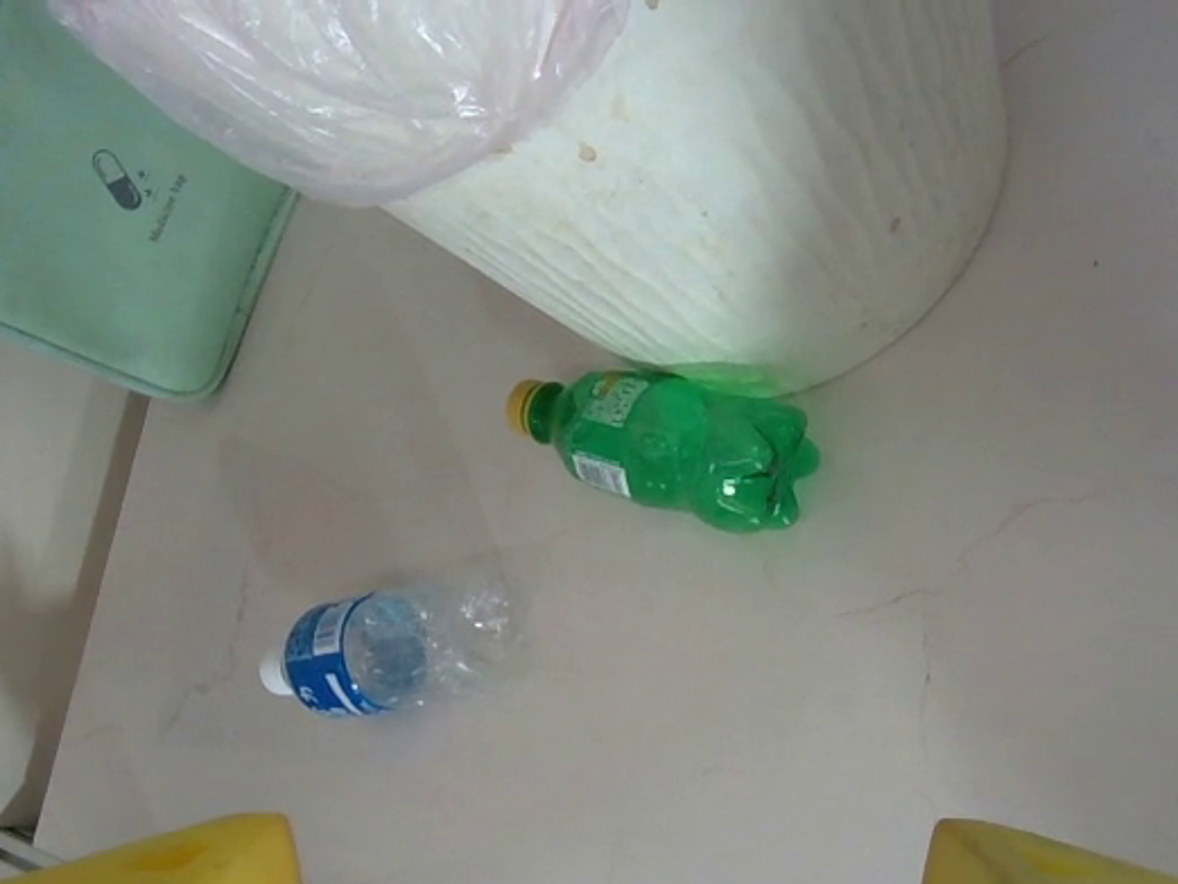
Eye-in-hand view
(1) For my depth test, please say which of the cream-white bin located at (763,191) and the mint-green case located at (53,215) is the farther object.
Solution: the mint-green case
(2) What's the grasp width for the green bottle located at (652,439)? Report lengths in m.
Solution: ~0.058 meters
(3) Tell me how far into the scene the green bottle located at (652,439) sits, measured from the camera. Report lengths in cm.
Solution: ~38.4 centimeters
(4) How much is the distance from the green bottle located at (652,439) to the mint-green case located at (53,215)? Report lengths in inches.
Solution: ~18.0 inches
